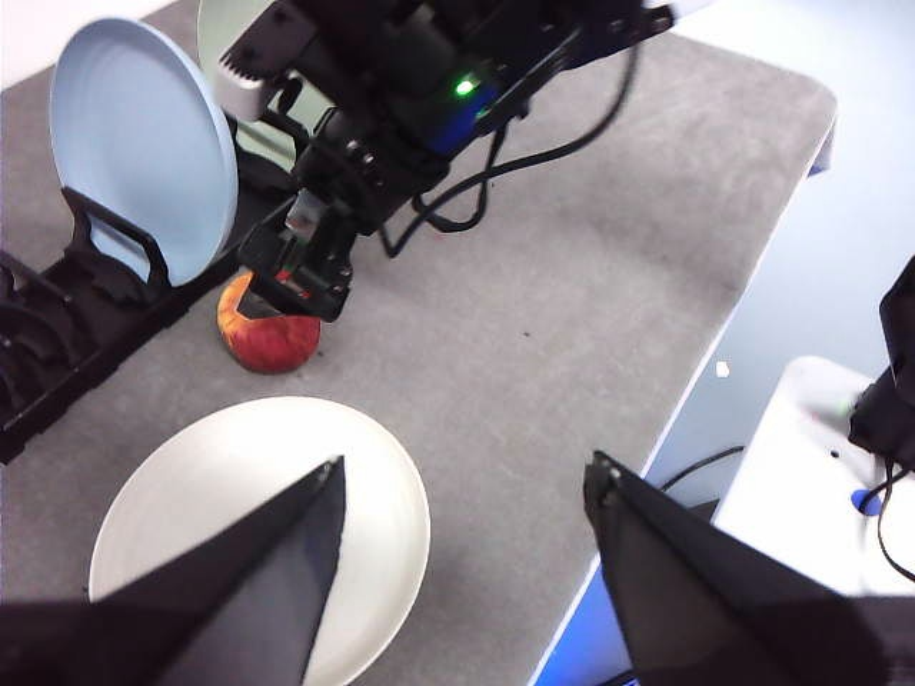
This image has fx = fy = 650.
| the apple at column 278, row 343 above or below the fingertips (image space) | above |
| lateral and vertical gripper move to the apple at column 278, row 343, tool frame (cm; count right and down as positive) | -14, 9 |
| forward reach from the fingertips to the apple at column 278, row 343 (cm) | 32 |
